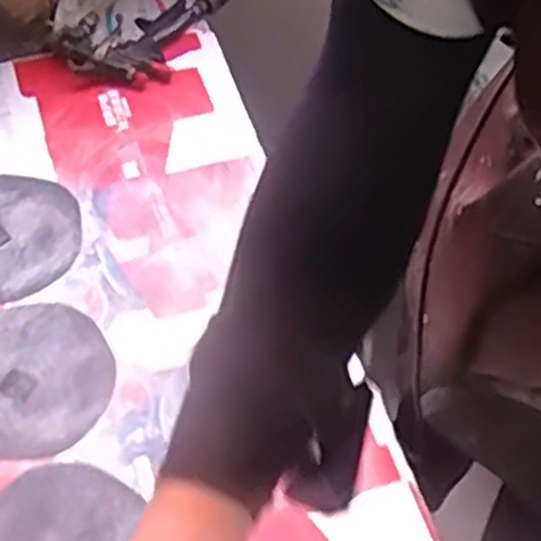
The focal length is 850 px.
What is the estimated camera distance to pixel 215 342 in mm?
406

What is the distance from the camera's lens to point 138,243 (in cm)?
81.4

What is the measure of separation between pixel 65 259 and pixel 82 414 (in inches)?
6.45

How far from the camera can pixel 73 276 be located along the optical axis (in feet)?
2.60

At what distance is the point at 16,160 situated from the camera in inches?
36.40

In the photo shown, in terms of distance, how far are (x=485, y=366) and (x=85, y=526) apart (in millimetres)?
327

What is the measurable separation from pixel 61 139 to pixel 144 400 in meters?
0.33

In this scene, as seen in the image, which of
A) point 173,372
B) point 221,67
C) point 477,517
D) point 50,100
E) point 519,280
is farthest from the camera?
point 477,517

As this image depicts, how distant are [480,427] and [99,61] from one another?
0.58 m

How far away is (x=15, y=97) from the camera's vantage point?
972 millimetres

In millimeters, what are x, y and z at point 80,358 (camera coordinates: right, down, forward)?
(-163, 75, 735)

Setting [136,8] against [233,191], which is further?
[136,8]

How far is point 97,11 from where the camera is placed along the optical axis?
1.03 m

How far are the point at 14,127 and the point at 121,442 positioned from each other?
0.43 metres

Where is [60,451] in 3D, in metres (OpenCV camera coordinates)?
(-0.167, 0.144, 0.686)

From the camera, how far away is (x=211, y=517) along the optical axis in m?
0.36

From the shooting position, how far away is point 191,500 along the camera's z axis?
0.36 m

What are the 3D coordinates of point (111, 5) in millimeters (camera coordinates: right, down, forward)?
(-197, -330, 1055)

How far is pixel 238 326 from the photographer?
411 mm

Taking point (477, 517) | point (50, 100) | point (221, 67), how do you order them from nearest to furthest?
point (50, 100) → point (221, 67) → point (477, 517)

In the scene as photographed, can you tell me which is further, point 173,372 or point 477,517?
point 477,517

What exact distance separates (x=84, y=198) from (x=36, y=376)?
19.6 centimetres

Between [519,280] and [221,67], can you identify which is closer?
[519,280]
